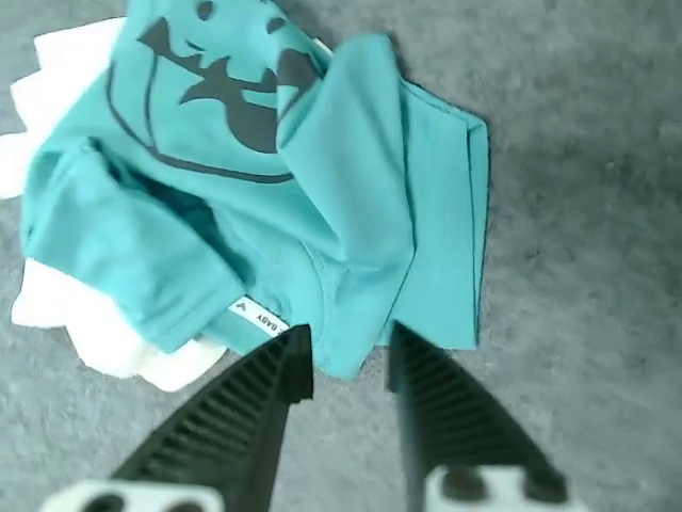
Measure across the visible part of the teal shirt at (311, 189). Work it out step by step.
Actual size ≈ 20.5 cm
Edges: (40, 149), (485, 215)
Size in pixels = √((485 - 40)² + (215 - 149)²) = 450 px
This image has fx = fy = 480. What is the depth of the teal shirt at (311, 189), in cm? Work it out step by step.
Distance from the camera = focal length · actual size / size in pixels = 480 · 20.5 / 450 = 21.9 cm
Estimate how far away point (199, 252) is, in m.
0.233
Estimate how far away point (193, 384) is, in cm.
27.5
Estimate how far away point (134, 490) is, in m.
0.076
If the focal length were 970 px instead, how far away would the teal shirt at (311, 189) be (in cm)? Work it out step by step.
Distance from the camera = focal length · actual size / size in pixels = 970 · 20.5 / 450 = 44.2 cm
